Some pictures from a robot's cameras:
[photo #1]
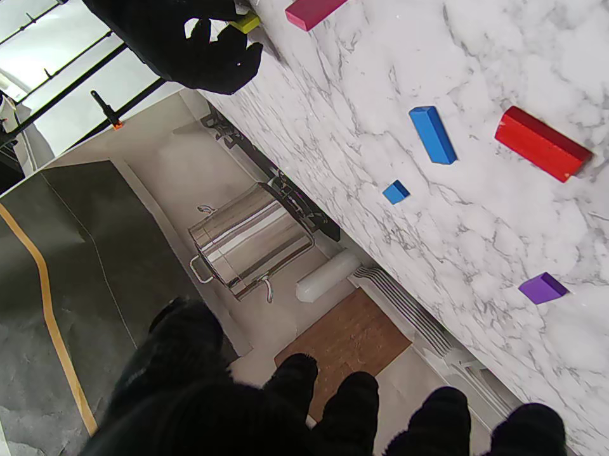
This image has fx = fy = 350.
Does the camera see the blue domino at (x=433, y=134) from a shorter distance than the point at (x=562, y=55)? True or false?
False.
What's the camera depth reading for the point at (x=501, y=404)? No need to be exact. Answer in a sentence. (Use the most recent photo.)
The camera sees the point at (x=501, y=404) at a depth of 58 centimetres.
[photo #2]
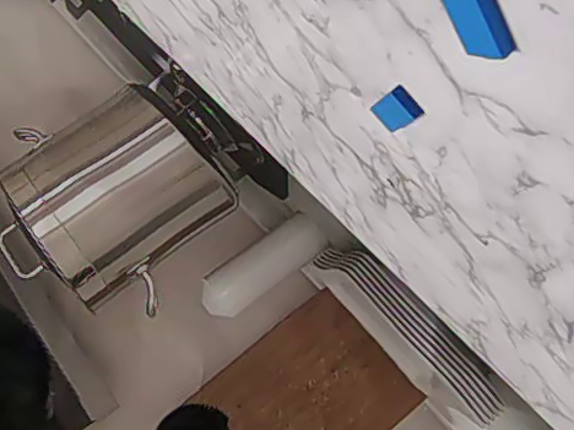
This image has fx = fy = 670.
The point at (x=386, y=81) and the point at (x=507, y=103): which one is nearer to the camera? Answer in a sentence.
Of the point at (x=386, y=81) and the point at (x=507, y=103), the camera is closer to the point at (x=507, y=103).
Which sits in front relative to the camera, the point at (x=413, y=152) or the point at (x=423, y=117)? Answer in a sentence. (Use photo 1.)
Of the point at (x=423, y=117) and the point at (x=413, y=152), the one nearer the lens is the point at (x=423, y=117).
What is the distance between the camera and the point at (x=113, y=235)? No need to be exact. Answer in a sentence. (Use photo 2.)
In camera coordinates, the point at (x=113, y=235) has a depth of 84 centimetres.
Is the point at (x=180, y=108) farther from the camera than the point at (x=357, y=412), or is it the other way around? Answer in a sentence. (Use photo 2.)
Of the point at (x=180, y=108) and the point at (x=357, y=412), the one sitting further away is the point at (x=180, y=108).
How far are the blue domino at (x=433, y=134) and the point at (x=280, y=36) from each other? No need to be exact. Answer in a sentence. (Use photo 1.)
Between the blue domino at (x=433, y=134) and the point at (x=280, y=36), the distance is 19 centimetres.
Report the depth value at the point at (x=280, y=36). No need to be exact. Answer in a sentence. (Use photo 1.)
The point at (x=280, y=36) has a depth from the camera of 34 centimetres.
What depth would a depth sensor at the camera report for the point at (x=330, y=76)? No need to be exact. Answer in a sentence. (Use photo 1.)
The camera is separated from the point at (x=330, y=76) by 31 centimetres.
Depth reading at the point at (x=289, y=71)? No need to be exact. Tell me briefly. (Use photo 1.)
The point at (x=289, y=71) sits 38 centimetres from the camera.
